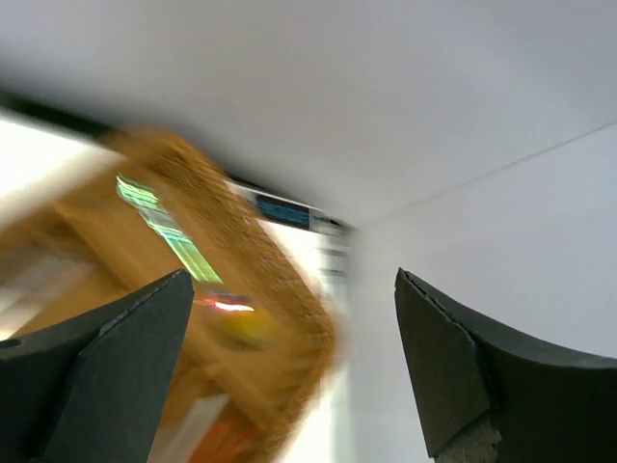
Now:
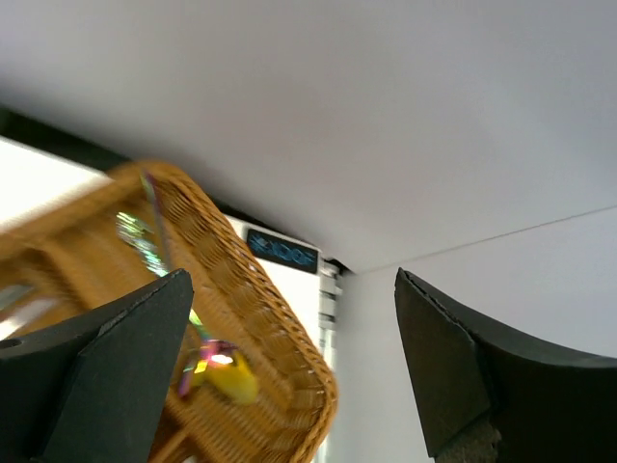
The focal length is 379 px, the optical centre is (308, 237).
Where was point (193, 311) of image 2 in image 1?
[201, 267]
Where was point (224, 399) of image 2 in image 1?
[234, 342]
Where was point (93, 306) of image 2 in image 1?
[114, 263]
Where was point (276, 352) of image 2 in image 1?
[280, 301]
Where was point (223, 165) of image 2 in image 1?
[219, 132]
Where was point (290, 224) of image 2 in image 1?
[285, 186]
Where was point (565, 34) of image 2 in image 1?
out of view
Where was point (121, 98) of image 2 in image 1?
[122, 73]
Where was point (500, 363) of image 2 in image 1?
on the gripper
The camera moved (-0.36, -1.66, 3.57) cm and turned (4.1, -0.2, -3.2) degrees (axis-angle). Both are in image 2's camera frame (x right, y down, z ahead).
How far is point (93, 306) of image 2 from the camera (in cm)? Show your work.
Match in image 1: (114, 263)
Lens distortion: small
Without the rotation = (114, 263) rotated by (-4.1, 0.2, 3.2) degrees = (113, 279)
Shift in y = 279 − 306 = -27 px
Pixels from centre = 279 − 237 = 42 px
Depth = (focal length × move down − pixels from centre × move ahead) ÷ shift = (379 × (-1.66) − 42 × 3.57) ÷ (-27) = (-629.14 − 149.94) ÷ (-27) = -779.08 ÷ (-27) = 28.9 cm
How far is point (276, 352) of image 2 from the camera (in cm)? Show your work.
Match in image 1: (280, 301)
Lens distortion: small
Without the rotation = (280, 301) rotated by (-4.1, 0.2, 3.2) degrees = (277, 328)
Shift in y = 328 − 352 = -24 px
Pixels from centre = 328 − 237 = 91 px
Depth = (focal length × move down − pixels from centre × move ahead) ÷ shift = (379 × (-1.66) − 91 × 3.57) ÷ (-24) = (-629.14 − 324.87) ÷ (-24) = -954.01 ÷ (-24) = 39.8 cm
